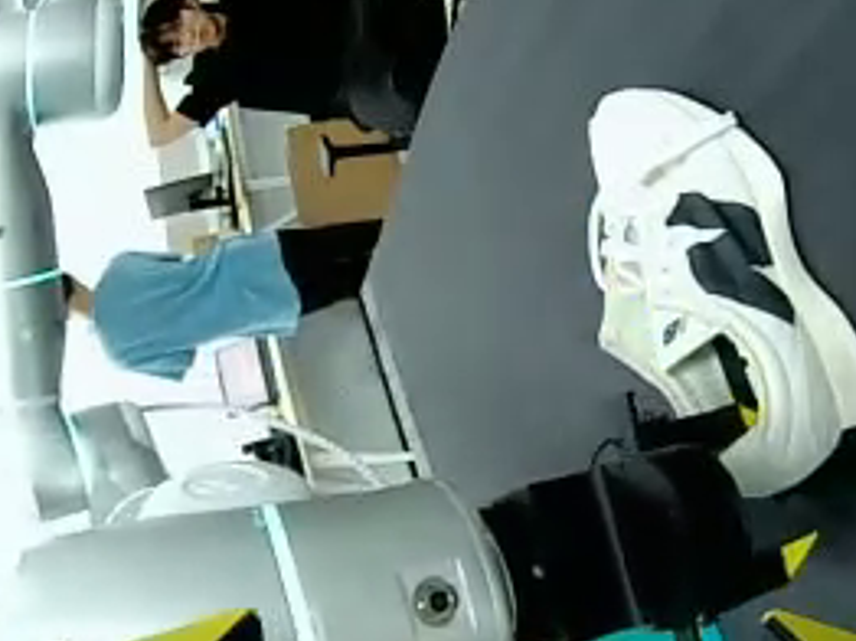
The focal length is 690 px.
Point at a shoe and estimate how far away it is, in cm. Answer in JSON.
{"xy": [720, 312], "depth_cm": 35.6}
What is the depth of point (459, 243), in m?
0.84
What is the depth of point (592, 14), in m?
0.52
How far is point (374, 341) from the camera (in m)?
3.69
